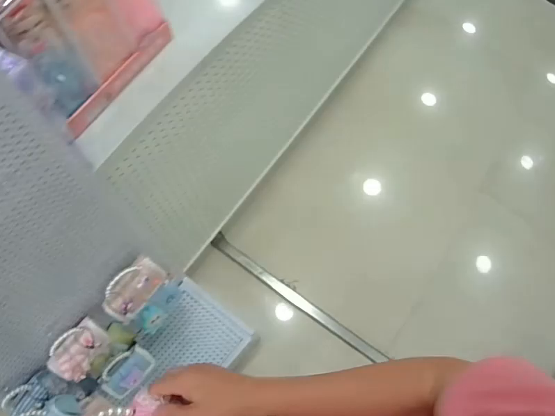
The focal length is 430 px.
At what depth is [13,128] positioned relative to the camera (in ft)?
1.54

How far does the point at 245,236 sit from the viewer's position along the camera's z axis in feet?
5.72

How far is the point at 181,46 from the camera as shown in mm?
811

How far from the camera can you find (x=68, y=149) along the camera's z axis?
0.61 m

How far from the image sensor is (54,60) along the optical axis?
581mm

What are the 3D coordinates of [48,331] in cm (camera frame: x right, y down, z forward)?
(-48.6, 27.1, 79.7)

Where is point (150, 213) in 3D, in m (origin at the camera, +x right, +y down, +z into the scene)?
(-0.307, 0.013, 1.001)

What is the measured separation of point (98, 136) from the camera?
0.73 m

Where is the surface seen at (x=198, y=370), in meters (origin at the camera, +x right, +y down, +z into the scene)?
(-0.083, 0.178, 0.438)

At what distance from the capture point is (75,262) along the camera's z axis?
2.558 ft

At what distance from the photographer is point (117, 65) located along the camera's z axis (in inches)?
27.88

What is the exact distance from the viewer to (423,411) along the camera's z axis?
0.39 meters
